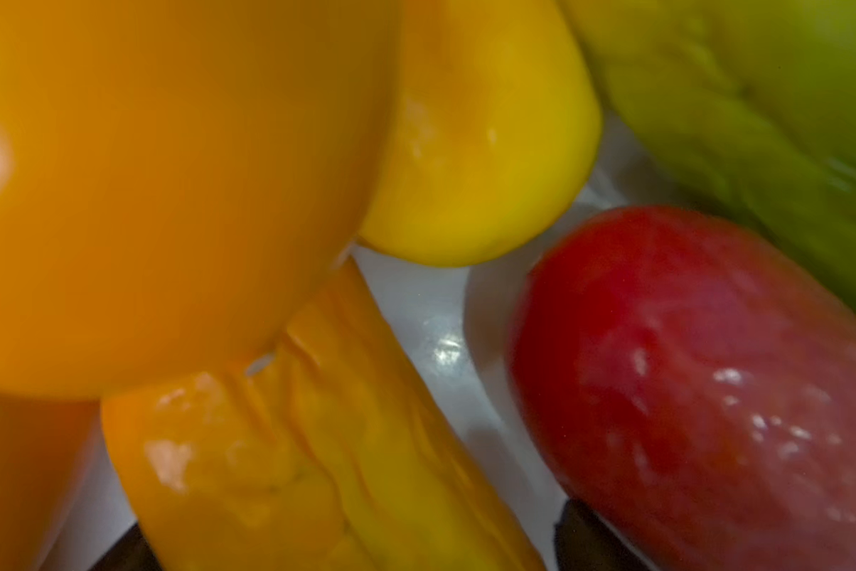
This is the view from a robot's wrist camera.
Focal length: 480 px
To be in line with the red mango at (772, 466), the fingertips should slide 60 mm right.
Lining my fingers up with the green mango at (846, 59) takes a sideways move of 57 mm right.
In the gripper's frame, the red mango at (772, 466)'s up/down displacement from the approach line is 30 mm up.
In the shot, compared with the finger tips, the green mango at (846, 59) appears higher.
